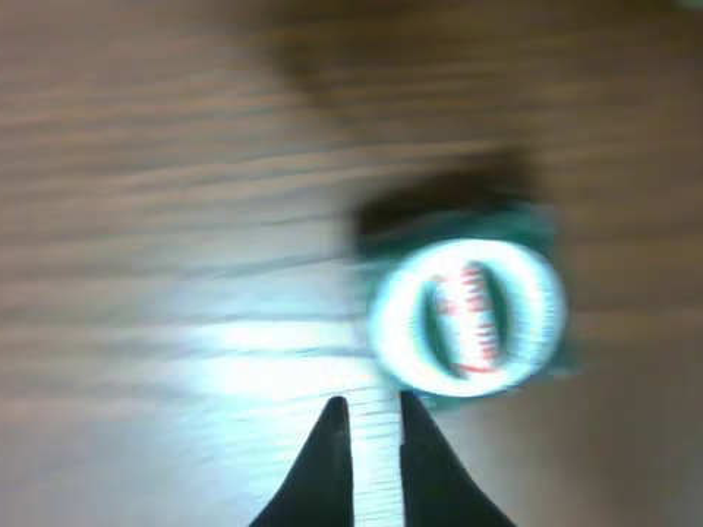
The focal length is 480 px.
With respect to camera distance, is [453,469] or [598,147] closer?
[453,469]

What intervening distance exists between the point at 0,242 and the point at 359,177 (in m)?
0.124

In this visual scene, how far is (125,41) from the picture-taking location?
144 millimetres

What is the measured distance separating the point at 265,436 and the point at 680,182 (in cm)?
18.4

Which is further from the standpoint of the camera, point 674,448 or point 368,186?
point 674,448

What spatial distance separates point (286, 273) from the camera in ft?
0.558

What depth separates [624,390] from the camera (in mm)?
194

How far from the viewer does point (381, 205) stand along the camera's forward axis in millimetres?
164

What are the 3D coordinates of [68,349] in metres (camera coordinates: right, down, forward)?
(-0.104, 0.031, 0.176)

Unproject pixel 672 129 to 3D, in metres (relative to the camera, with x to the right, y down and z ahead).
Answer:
(0.111, -0.046, 0.160)

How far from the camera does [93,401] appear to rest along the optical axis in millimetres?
184

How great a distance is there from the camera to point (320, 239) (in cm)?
16.7

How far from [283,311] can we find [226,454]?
0.225 feet

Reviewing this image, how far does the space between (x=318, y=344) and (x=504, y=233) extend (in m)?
0.080

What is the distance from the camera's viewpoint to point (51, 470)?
193mm

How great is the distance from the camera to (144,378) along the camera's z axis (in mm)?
181

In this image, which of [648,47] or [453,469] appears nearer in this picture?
[453,469]
